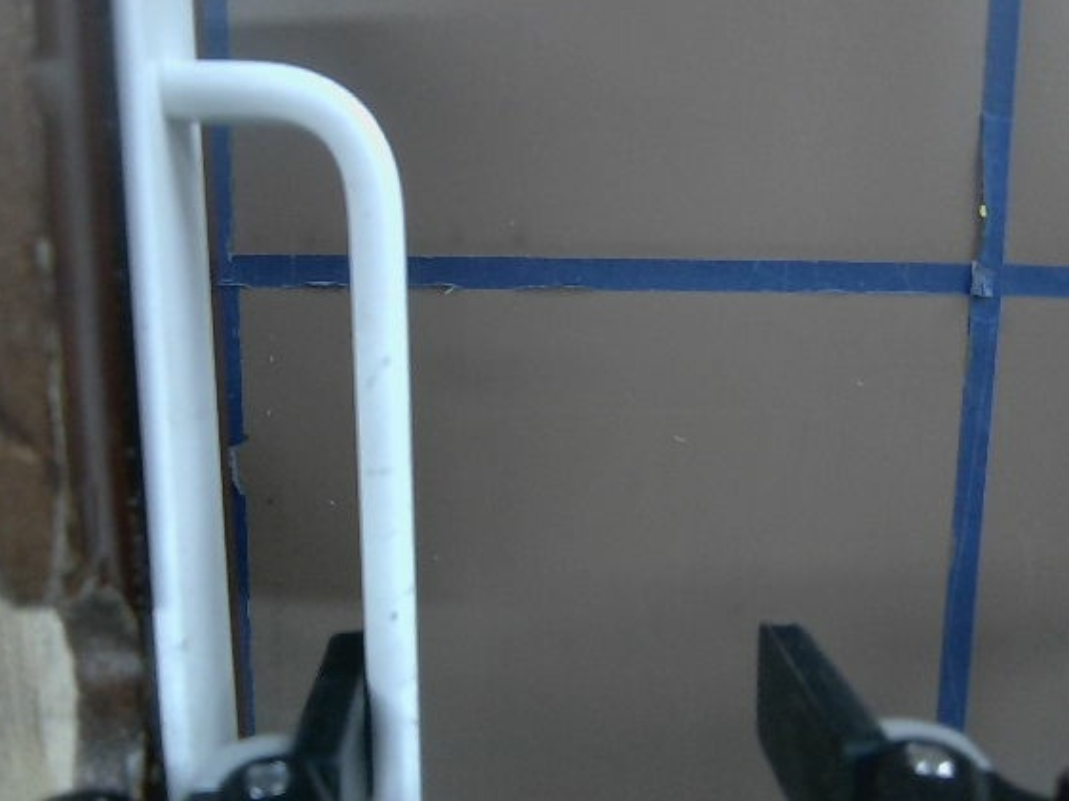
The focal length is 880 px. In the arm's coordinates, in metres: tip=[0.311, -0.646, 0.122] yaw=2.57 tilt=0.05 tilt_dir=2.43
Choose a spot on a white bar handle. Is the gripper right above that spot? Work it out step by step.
White bar handle: pixel (170, 92)
Going straight down, the gripper lands at: (524, 491)
Gap right in the image ≈ -0.067 m
Gap up in the image ≈ 0.103 m
Image right, in the arm's axes = (cos(yaw), sin(yaw)) = (cos(2.57), sin(2.57)) = (-0.841, 0.541)
Image up, in the arm's axes = (-sin(yaw), cos(yaw)) = (-0.541, -0.841)
Move = gap right × image right + gap up × image up = -0.067 × (-0.841, 0.541) + 0.103 × (-0.541, -0.841) = (0.001, -0.123) m
Target = tip + move = (0.311, -0.646) + (0.001, -0.123) = (0.312, -0.769) m
Length of the move = √(0.001² + (-0.123)²) = 0.123 m
Lined up (within 0.02 m)? 0.123 ≥ 0.02, so no
